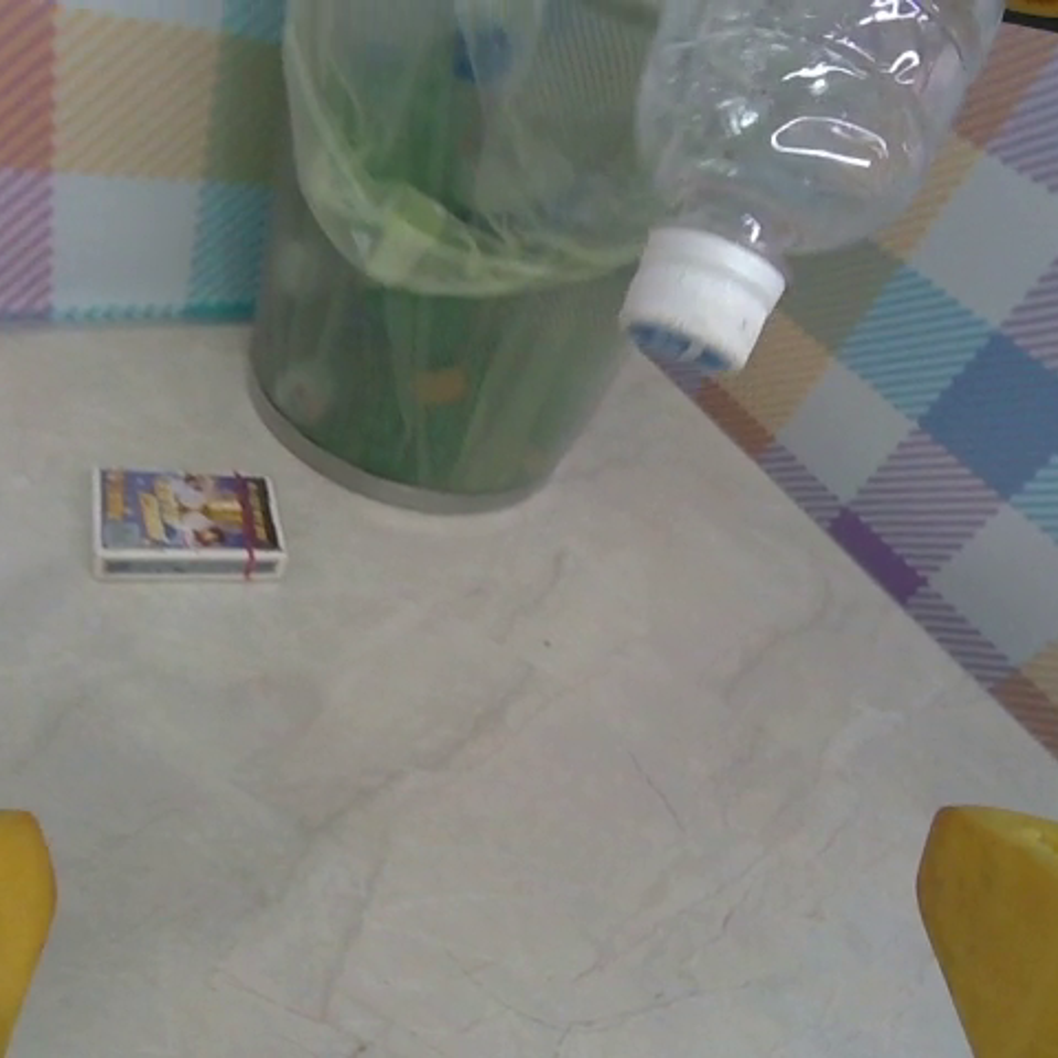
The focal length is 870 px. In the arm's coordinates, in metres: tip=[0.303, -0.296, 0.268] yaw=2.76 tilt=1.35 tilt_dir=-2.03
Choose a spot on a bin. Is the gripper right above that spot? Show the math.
Bin: at (424, 375)
Spot straight below the gripper: below the picture
Error right in the picture ≈ 0.020 m
Error up in the picture ≈ 0.340 m
Picture right, in the arm's axes = (cos(yaw), sin(yaw)) = (cos(2.76), sin(2.76)) = (-0.928, 0.372)
Picture up, in the arm's axes = (-sin(yaw), cos(yaw)) = (-0.372, -0.928)
Move = error right * picture right + error up * picture up = 0.020 * (-0.928, 0.372) + 0.340 * (-0.372, -0.928) = (-0.145, -0.308) m
Goal = tip + move = (0.303, -0.296) + (-0.145, -0.308) = (0.158, -0.604) m
Distance to move = sqrt((-0.145)^2 + (-0.308)^2) = 0.340 m
Lined up (within 0.02 m)? 0.340 >= 0.02, so no
